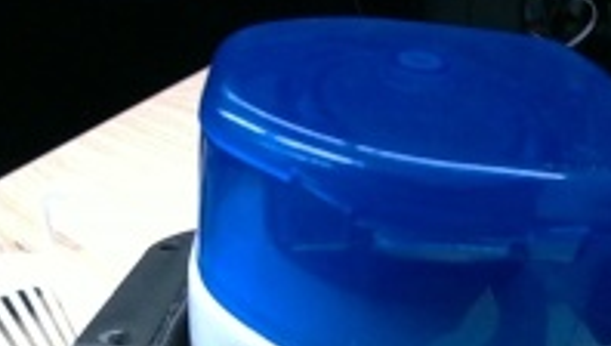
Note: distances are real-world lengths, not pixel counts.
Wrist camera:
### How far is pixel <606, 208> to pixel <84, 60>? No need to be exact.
116cm

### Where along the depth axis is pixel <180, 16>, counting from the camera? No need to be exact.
127cm

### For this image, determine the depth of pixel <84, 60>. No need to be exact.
114cm

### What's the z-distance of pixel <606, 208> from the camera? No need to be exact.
6cm

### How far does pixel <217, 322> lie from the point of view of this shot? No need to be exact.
7cm

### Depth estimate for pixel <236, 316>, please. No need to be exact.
7cm

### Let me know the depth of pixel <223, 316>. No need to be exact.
7cm

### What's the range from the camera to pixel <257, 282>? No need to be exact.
7cm

